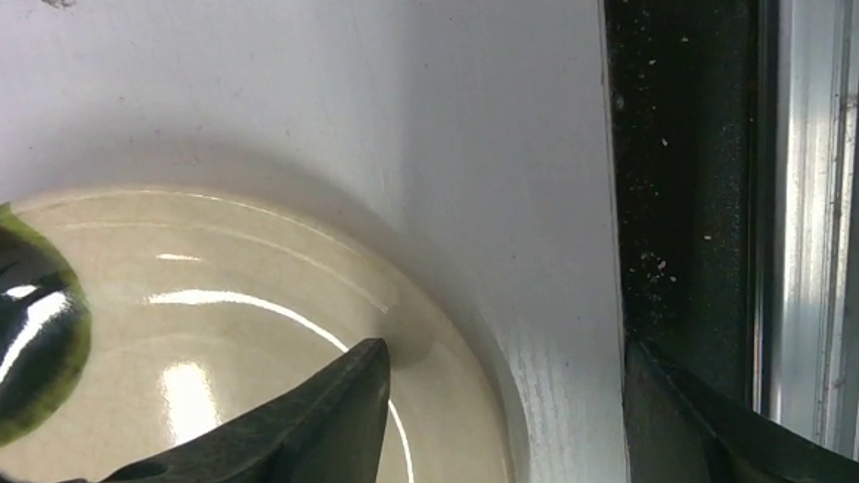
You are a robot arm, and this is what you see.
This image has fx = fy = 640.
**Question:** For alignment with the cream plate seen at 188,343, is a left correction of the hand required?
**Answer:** yes

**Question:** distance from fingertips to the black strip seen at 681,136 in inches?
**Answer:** approx. 2.4 inches

